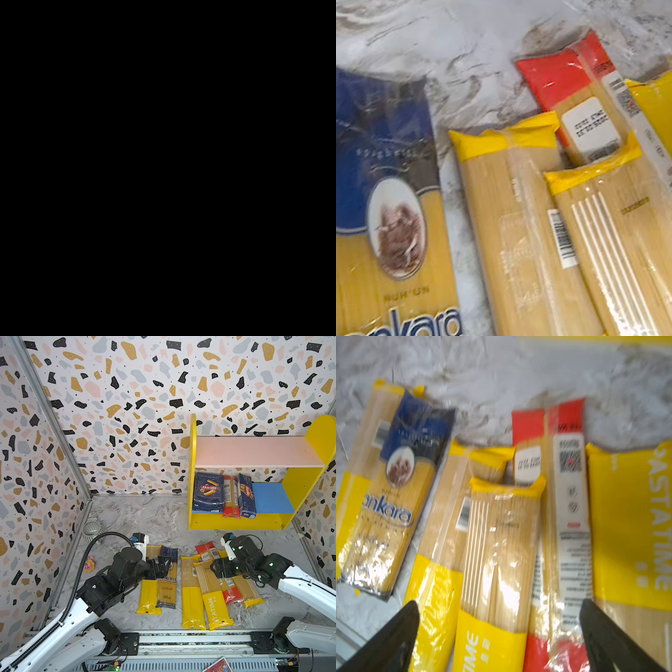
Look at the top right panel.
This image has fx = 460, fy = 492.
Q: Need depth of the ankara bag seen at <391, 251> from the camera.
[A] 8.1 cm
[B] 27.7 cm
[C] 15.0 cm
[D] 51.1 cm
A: B
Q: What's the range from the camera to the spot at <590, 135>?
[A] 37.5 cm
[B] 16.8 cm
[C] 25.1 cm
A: A
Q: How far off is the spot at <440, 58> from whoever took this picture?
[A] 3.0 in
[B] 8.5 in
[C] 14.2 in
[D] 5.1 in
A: C
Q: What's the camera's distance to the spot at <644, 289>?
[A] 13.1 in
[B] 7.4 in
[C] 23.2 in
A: A
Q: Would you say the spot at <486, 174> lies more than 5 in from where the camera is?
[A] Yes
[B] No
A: A
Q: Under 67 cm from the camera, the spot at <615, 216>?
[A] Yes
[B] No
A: A
